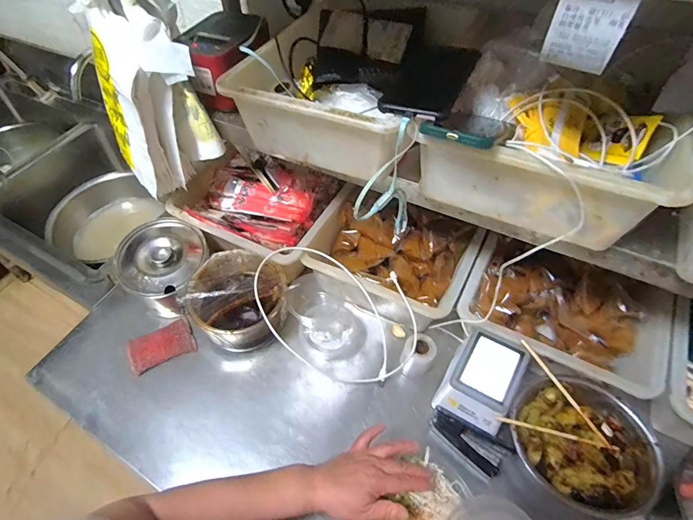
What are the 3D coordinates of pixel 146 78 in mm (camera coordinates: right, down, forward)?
(-307, -278, 585)

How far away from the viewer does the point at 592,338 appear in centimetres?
68.9

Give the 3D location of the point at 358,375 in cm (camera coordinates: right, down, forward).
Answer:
(1.8, 20.4, 71.8)

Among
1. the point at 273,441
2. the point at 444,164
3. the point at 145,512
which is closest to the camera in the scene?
the point at 145,512

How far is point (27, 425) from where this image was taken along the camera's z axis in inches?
55.28

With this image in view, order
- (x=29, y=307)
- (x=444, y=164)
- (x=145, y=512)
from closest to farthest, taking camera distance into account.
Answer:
(x=145, y=512) → (x=444, y=164) → (x=29, y=307)

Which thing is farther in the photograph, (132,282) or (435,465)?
(132,282)

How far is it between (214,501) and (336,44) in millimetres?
677

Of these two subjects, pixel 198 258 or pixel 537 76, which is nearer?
pixel 537 76

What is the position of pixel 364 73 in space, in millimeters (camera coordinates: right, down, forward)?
(27, -300, 655)

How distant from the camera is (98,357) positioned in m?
0.713

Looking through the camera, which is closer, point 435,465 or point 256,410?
point 435,465

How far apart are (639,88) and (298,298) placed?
0.622m

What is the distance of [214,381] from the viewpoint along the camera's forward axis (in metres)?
0.712

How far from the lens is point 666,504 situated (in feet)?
1.928

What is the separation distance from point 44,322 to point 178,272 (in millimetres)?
1328

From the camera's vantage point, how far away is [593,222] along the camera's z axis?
475 mm

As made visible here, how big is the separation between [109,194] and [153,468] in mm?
936

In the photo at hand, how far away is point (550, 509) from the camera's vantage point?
24.34 inches

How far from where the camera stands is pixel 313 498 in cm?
47.0

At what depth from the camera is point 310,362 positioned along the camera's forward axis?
73.6cm

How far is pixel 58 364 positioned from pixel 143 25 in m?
0.610

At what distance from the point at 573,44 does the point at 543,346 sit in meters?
0.421
